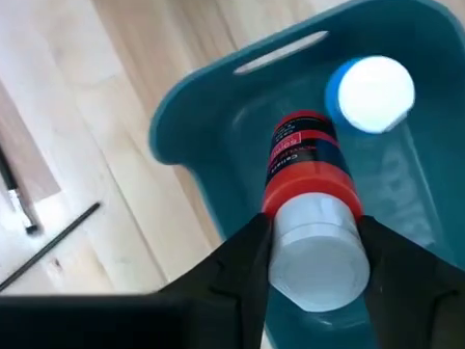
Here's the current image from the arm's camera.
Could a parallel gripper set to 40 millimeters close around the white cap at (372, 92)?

Yes.

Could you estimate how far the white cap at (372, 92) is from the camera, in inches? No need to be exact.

5 inches.

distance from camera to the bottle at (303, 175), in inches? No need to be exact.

4 inches.

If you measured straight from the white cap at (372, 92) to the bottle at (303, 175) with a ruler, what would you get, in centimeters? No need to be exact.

4 centimeters.

